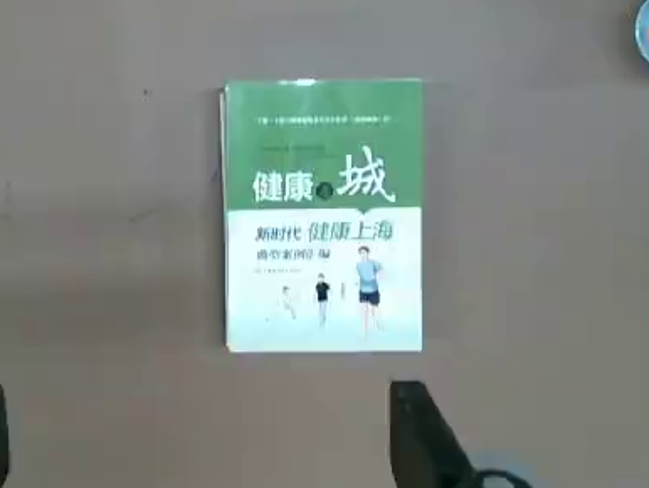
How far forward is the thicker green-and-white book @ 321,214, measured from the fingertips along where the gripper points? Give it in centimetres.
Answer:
about 41.9 cm
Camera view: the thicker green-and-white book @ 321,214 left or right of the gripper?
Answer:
right
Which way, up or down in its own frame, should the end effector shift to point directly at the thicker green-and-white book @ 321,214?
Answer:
down
